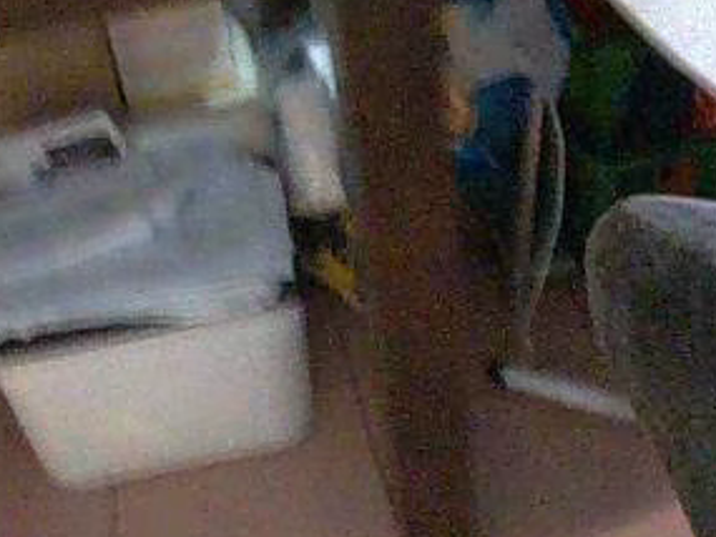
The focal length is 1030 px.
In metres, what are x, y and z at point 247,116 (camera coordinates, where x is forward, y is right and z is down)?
(1.111, -0.122, -0.167)

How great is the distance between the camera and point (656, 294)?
0.324 ft

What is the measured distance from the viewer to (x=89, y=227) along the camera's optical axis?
3.266 feet

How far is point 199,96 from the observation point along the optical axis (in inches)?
44.73

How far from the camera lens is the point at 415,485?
34.91 inches

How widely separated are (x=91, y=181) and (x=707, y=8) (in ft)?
2.702

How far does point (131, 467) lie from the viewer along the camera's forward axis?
1.110 metres

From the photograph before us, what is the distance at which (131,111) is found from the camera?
3.662ft

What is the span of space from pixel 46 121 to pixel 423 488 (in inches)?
21.59

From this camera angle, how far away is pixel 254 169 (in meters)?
1.061

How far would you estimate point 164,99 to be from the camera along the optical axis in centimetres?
112.7

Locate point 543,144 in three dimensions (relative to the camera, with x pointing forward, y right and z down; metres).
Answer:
(1.038, 0.181, -0.125)

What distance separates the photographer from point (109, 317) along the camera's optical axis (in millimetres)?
960

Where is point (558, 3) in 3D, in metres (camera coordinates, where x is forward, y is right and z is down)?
(0.968, 0.187, -0.249)

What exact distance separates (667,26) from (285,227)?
68.0cm
